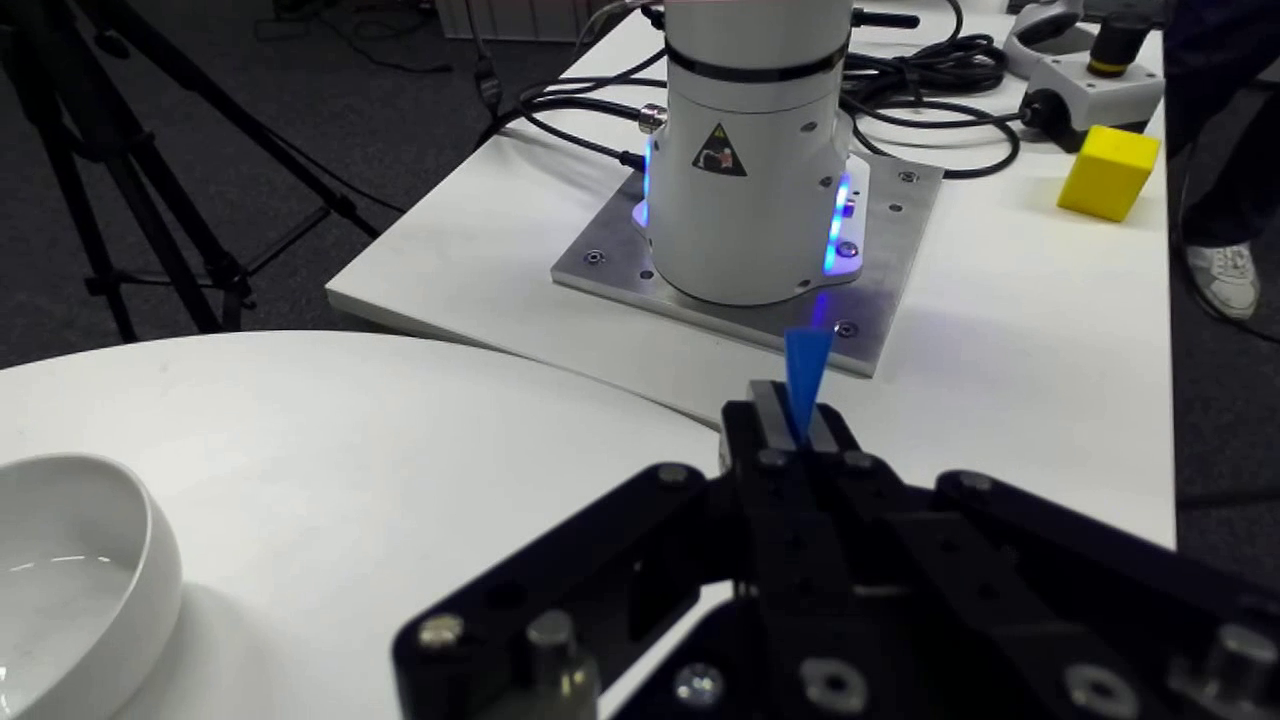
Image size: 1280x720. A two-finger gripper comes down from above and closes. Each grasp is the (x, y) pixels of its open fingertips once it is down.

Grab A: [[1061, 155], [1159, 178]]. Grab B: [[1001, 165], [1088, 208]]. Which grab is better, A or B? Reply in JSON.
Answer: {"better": "A", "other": "misses"}

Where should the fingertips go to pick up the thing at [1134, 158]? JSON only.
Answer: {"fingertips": [[1055, 168], [1153, 191]]}

